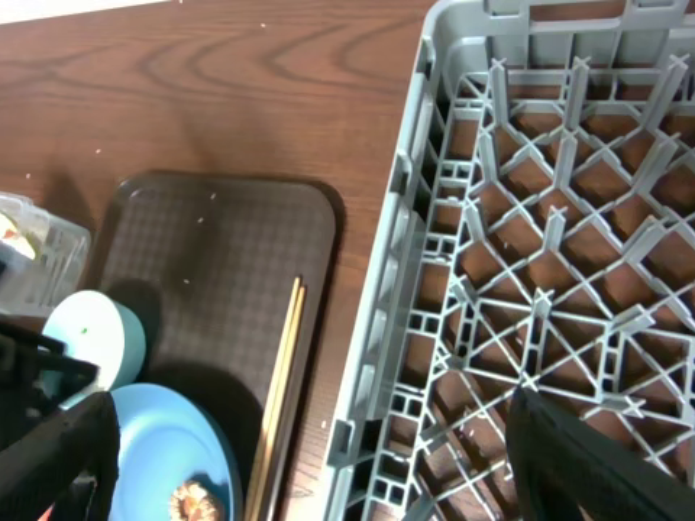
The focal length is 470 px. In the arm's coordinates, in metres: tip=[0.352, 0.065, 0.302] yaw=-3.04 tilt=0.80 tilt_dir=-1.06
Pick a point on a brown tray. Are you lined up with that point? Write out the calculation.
Brown tray: at (210, 239)
Going straight down, the gripper lands at: (469, 407)
Error right in the picture ≈ -0.250 m
Error up in the picture ≈ 0.169 m
Picture right, in the arm's axes = (cos(yaw), sin(yaw)) = (cos(-3.04), sin(-3.04)) = (-0.995, -0.101)
Picture up, in the arm's axes = (-sin(yaw), cos(yaw)) = (0.101, -0.995)
Move = error right × picture right + error up × picture up = -0.250 × (-0.995, -0.101) + 0.169 × (0.101, -0.995) = (0.266, -0.143) m
Goal = tip + move = (0.352, 0.065) + (0.266, -0.143) = (0.618, -0.078) m
Length of the move = √(0.266² + (-0.143)²) = 0.302 m
Lined up (within 0.02 m)? 0.302 ≥ 0.02, so no
